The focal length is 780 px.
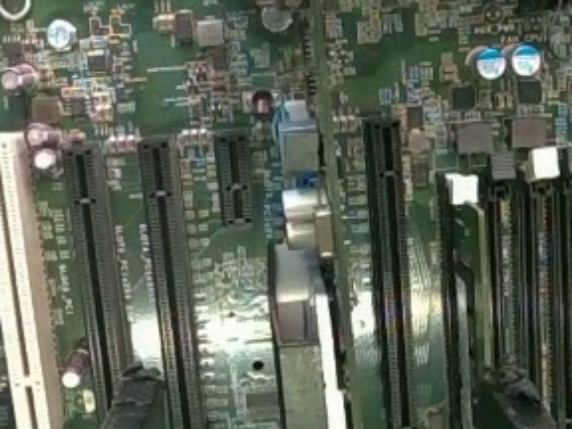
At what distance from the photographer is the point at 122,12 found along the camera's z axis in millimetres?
208

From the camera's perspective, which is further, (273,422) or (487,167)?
(273,422)

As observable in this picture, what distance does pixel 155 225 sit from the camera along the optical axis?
0.716ft

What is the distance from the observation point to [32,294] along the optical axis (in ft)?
0.699

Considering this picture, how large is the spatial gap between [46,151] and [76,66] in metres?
0.025

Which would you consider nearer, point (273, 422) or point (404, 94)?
point (404, 94)

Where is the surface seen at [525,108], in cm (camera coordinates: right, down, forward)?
(6.7, -3.0, 21.6)

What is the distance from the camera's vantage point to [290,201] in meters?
0.157

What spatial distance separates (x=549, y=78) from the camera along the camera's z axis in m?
0.214

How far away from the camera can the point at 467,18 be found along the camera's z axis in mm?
210

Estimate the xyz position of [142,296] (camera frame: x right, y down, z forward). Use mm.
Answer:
(-41, 23, 224)

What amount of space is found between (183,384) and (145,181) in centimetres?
6.0

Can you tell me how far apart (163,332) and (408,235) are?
0.074 meters

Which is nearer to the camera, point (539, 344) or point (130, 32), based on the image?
point (130, 32)

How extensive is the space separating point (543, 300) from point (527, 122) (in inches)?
2.05

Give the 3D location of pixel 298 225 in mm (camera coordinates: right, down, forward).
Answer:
(3, 2, 157)

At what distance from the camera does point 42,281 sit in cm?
21.9

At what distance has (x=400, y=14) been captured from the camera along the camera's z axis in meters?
0.209

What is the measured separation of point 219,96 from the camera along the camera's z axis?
0.213 meters

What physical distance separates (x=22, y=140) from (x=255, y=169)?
2.49 inches

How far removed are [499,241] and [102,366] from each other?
117 mm
